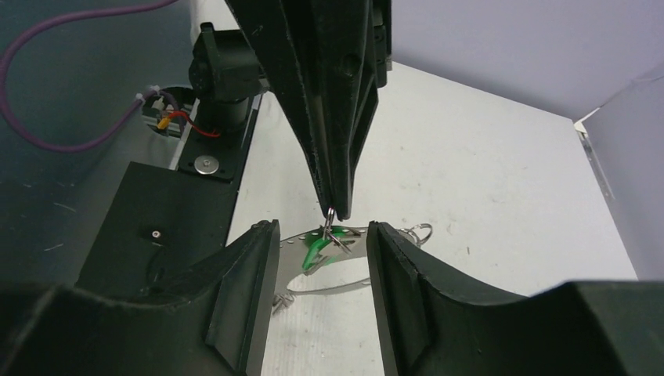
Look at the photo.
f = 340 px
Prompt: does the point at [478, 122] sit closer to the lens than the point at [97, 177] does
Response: No

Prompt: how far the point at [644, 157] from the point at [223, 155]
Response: 80.5 centimeters

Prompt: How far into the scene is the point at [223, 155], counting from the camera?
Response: 45.5 centimeters

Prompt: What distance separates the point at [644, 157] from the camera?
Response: 67.4 centimeters

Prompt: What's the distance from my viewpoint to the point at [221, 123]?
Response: 45.5 centimeters

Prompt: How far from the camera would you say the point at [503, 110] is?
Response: 73.4 centimeters

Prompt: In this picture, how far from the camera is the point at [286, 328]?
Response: 37.7 centimeters

